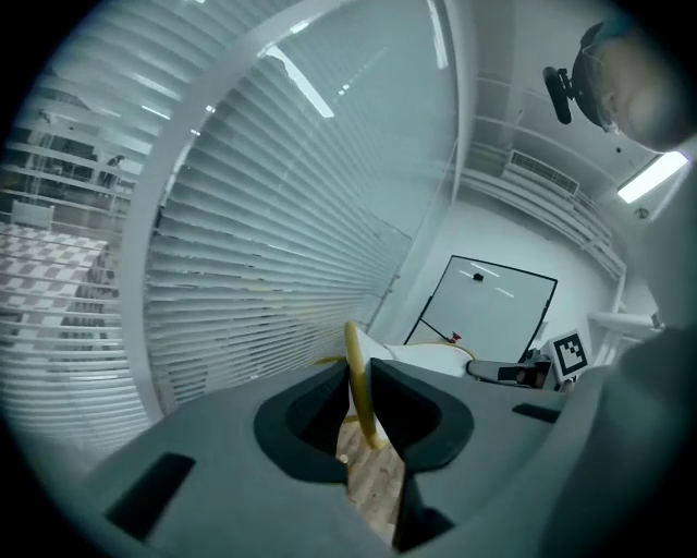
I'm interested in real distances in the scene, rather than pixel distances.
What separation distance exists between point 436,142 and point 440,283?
1.623 metres

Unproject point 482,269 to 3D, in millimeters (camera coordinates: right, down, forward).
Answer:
(1385, -138, 1470)

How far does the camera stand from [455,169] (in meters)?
1.326

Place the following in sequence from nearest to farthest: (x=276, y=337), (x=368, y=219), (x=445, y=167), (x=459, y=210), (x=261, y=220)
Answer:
(x=261, y=220)
(x=276, y=337)
(x=368, y=219)
(x=445, y=167)
(x=459, y=210)

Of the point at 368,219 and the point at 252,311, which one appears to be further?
the point at 368,219

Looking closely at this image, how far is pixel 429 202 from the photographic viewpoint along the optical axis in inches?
40.48

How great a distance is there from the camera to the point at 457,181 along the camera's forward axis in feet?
5.630

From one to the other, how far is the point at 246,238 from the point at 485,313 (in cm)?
181.7

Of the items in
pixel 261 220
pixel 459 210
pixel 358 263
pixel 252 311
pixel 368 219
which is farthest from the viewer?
pixel 459 210

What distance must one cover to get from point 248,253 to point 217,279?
0.228 ft

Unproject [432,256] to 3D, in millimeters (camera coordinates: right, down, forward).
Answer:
(1155, -375, 2203)

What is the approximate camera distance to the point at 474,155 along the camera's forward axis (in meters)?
1.669

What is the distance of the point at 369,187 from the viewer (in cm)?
44.3

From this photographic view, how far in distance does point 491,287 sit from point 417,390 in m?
1.830

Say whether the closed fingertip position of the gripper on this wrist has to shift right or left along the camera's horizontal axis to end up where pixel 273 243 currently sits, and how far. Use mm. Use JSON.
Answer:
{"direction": "left", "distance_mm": 159}

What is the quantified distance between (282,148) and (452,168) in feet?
5.395

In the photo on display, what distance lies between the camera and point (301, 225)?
0.323m

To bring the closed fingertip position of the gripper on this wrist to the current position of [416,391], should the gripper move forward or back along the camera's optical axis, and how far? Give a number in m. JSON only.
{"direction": "back", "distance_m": 0.043}

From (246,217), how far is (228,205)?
3.6 centimetres

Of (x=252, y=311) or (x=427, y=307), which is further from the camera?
(x=427, y=307)

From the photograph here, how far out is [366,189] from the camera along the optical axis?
0.434m

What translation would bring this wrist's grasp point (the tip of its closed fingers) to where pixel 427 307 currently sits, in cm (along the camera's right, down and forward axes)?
(93.8, 26.7, 184.2)

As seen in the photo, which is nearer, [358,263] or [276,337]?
[276,337]

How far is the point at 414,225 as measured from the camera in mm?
963

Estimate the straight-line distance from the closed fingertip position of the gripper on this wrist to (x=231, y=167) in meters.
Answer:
0.280

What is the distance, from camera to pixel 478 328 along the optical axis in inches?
50.88

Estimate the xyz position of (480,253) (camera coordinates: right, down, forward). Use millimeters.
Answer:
(1849, -424, 1992)
